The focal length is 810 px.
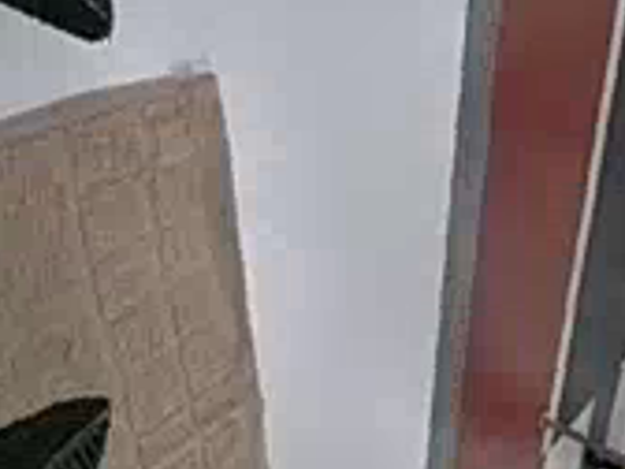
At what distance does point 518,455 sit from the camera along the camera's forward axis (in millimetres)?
3490

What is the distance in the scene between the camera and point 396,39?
1.365 feet

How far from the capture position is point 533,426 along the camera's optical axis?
3502 mm

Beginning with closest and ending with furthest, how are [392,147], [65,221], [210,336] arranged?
[65,221] < [210,336] < [392,147]

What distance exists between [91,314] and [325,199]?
0.454 ft

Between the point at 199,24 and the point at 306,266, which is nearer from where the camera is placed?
the point at 199,24

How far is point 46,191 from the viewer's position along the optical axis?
0.29 meters

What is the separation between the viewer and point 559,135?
2.70 meters

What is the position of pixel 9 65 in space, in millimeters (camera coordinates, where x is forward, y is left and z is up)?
(272, 96, 55)

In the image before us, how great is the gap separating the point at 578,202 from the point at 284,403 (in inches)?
111.62

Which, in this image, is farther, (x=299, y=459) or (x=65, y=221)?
(x=299, y=459)

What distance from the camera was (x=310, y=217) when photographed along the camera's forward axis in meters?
0.41

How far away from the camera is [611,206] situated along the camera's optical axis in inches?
134.51

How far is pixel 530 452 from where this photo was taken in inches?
141.93

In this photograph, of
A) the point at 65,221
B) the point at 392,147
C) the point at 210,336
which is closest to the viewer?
the point at 65,221

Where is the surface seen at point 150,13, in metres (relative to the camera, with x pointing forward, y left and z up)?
(0.303, 0.058, 0.081)

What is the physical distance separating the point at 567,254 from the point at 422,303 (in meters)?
2.79

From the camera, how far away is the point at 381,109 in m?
0.43

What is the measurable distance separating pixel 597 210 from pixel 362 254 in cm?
306.0

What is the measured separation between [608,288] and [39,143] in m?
3.82

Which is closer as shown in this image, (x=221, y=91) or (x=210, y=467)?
(x=221, y=91)

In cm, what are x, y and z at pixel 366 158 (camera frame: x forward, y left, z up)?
(43.0, -3.0, 4.1)

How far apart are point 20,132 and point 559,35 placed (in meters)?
2.44
